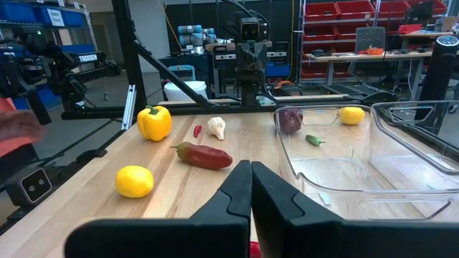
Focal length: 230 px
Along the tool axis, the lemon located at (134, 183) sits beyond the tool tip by 20.9 centimetres.
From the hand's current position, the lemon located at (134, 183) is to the left.
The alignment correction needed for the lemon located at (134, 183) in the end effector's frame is 15.9 centimetres left and 14.5 centimetres down.
